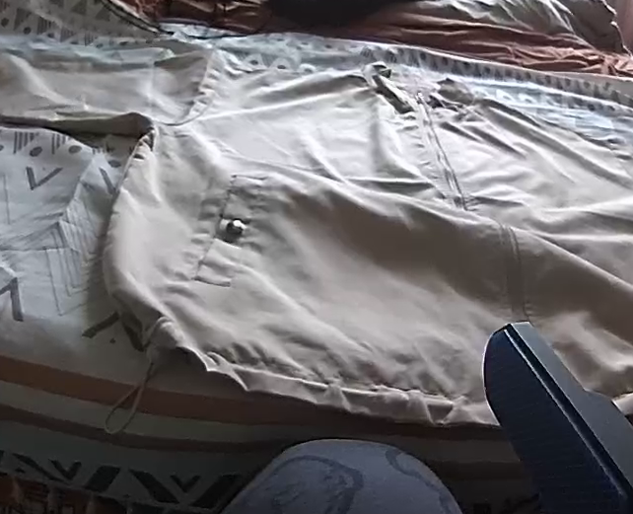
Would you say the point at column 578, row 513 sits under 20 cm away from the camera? yes
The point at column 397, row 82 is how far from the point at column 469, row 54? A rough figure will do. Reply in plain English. The estimated distance from the point at column 397, row 82 to the point at column 469, row 54 is 33 cm.
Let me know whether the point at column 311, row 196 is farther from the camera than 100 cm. no
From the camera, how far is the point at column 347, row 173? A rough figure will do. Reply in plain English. Relative to the camera, the point at column 347, row 173 sits at a depth of 61 cm.
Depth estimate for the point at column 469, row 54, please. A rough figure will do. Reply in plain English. By my estimate, the point at column 469, row 54 is 113 cm from the camera.
